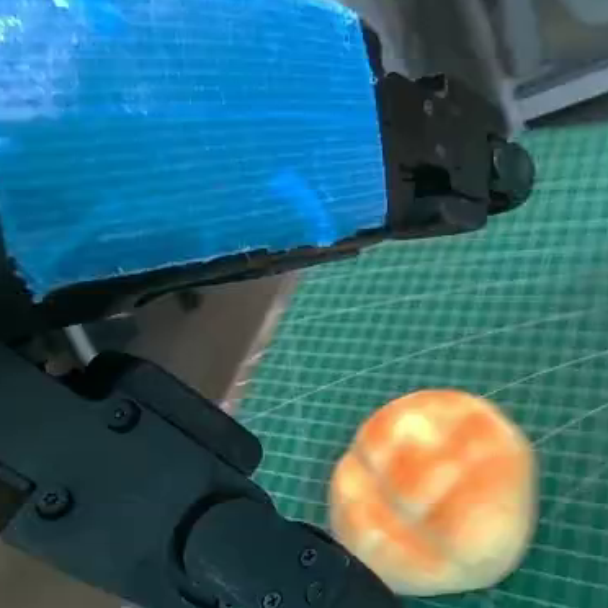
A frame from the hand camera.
- How about the bun at [435, 491], does it exceed 5 centimetres across? True or false?
= true
- How far away does the bun at [435, 491] sit from the point where this was shot? Use centimetres.
= 21.7
